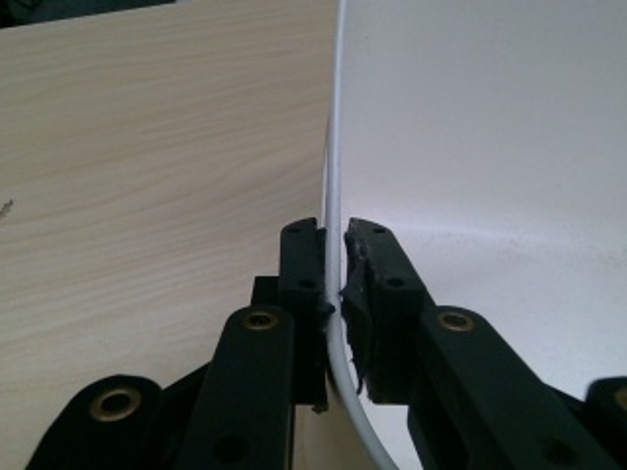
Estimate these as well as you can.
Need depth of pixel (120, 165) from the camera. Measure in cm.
Roughly 28.1 cm.
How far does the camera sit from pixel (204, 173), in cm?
Roughly 28.2 cm.
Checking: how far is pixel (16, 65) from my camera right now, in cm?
Roughly 33.6 cm.
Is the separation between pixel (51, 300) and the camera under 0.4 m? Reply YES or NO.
YES.
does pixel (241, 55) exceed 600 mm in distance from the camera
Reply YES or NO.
NO.
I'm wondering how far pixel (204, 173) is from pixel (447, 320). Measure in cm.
Roughly 23.5 cm.
